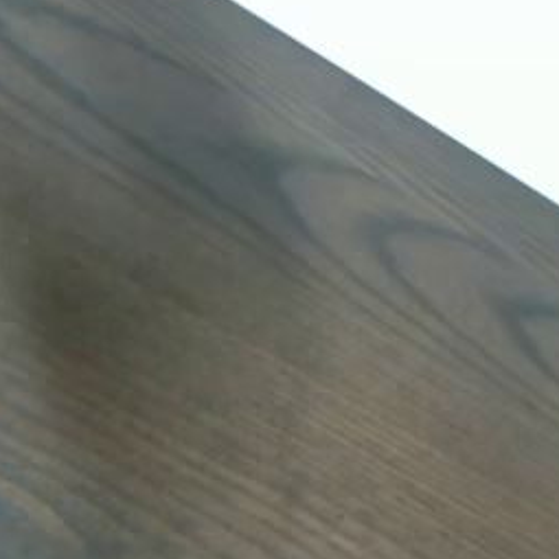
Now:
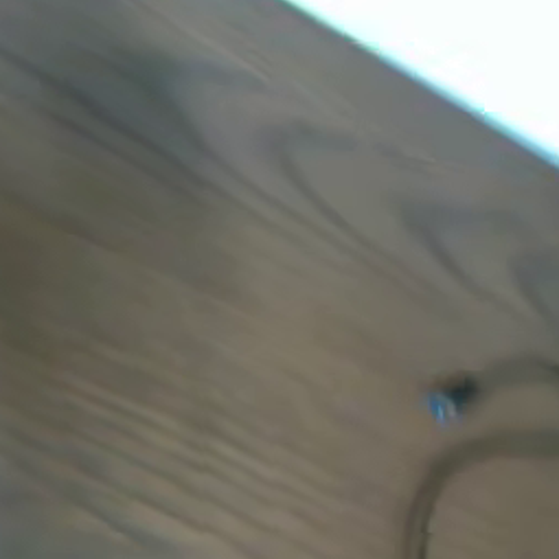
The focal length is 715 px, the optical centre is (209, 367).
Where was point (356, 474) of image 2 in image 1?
[434, 557]
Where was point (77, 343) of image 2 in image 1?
[176, 405]
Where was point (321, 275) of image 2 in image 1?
[410, 358]
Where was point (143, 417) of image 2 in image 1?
[231, 481]
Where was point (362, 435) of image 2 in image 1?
[442, 518]
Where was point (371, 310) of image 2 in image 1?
[457, 396]
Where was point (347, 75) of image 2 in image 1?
[445, 171]
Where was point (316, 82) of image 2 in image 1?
[415, 176]
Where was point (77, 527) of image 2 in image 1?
out of view
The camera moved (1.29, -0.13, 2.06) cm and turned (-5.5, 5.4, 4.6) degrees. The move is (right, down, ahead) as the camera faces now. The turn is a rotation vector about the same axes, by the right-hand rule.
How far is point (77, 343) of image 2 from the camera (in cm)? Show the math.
In image 1: (176, 405)
Lens distortion: small
Corrected for the turn = (176, 405) rotated by (5.5, -5.4, -4.6) degrees = (108, 342)
Disparity in x = 108 - 77 = 31 px
Pixels from centre = 108 - 209 = -101 px
Depth = (focal length × move right - pixels from centre × move ahead) / disparity = (715 × 1.29 - (-101) × 2.06) / 31 = (922.35 - (-208.06)) / 31 = 1130.41 / 31 = 36.5 cm
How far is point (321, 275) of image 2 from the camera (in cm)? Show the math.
In image 1: (410, 358)
Lens distortion: small
Corrected for the turn = (410, 358) rotated by (5.5, -5.4, -4.6) degrees = (336, 277)
Disparity in x = 336 - 321 = 15 px
Pixels from centre = 336 - 209 = 127 px
Depth = (focal length × move right - pixels from centre × move ahead) / disparity = (715 × 1.29 - 127 × 2.06) / 15 = (922.35 - 261.62) / 15 = 660.73 / 15 = 44.0 cm
